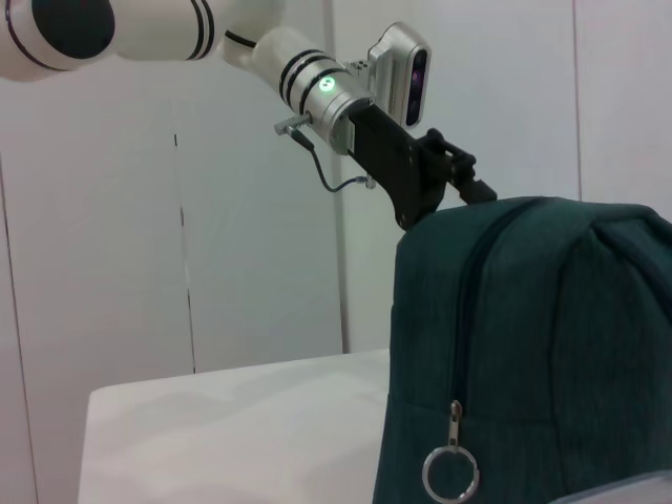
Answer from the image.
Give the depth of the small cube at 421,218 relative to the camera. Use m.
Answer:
I can't answer that: there isn't a small cube in the photo.
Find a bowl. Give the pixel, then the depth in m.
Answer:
No bowl in view, so I can't say.
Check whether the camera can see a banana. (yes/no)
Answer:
No.
